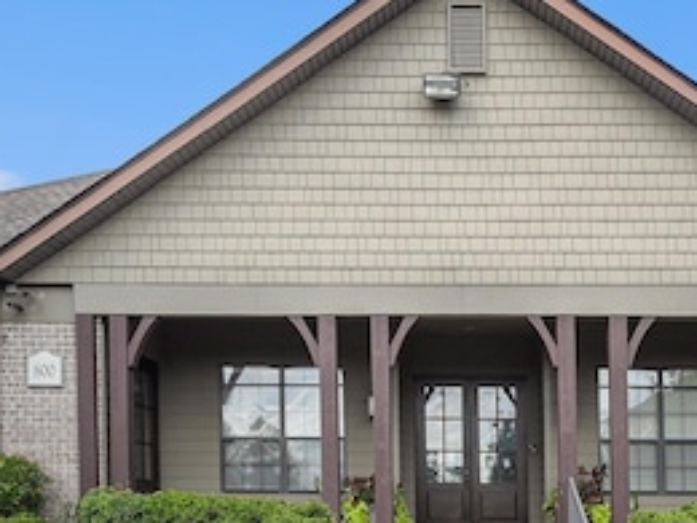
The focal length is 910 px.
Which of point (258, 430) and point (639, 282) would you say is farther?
point (258, 430)

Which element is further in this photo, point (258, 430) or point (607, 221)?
point (258, 430)

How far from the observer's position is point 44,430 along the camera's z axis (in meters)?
11.3

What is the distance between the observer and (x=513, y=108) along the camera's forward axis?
35.8 feet

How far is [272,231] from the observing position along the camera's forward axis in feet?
36.3

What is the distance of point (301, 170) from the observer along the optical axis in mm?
11117

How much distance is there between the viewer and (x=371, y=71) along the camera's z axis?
11161mm

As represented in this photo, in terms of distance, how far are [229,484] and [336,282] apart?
3480mm

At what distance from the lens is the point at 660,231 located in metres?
10.5

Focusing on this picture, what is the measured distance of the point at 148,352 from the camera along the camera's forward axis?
12.5 meters

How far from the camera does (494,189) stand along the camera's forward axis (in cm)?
1080

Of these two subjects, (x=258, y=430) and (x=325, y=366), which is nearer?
(x=325, y=366)

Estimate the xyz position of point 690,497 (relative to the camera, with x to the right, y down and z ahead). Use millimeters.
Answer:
(4626, 3174, 11581)

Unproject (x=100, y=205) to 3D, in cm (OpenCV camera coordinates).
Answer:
(-279, -60, 1114)

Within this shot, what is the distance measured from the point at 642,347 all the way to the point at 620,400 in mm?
2022

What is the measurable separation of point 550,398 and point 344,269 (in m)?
3.23

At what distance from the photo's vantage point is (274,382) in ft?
41.3

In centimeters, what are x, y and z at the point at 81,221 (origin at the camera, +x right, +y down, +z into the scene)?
(-303, -42, 1122)

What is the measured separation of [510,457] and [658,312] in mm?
3220

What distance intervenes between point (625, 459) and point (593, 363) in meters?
1.98

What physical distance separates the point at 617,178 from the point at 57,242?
6624 millimetres
